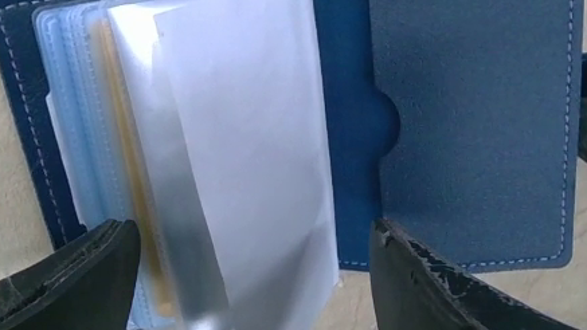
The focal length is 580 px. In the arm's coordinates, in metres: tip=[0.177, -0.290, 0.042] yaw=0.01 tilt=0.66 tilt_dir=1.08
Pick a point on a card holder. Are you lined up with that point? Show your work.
Card holder: pixel (449, 4)
Spot straight below the gripper: (251, 231)
Offset right in the image ≈ 0.056 m
Offset up in the image ≈ 0.056 m
Image right, in the arm's axes = (cos(yaw), sin(yaw)) = (cos(0.01), sin(0.01)) = (1.000, 0.010)
Image up, in the arm's axes = (-sin(yaw), cos(yaw)) = (-0.010, 1.000)
Move = offset right × image right + offset up × image up = 0.056 × (1.000, 0.010) + 0.056 × (-0.010, 1.000) = (0.055, 0.057) m
New position = tip + move = (0.177, -0.290) + (0.055, 0.057) = (0.232, -0.233) m
Distance to move = √(0.055² + 0.057²) = 0.079 m
Lined up (within 0.02 m)? 0.079 ≥ 0.02, so no
